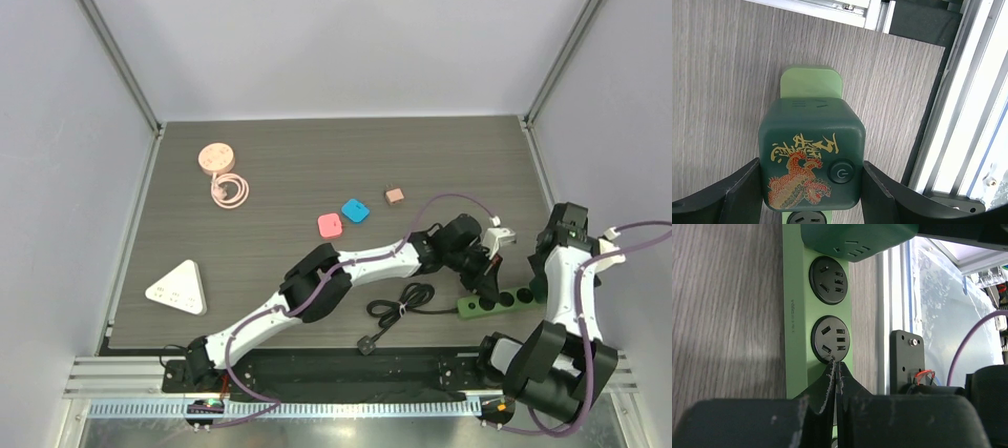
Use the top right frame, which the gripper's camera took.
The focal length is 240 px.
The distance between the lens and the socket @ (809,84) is 17 centimetres.
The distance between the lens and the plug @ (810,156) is 12 centimetres.
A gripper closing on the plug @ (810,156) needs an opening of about 5 centimetres.
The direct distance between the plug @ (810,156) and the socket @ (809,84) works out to 7 centimetres.
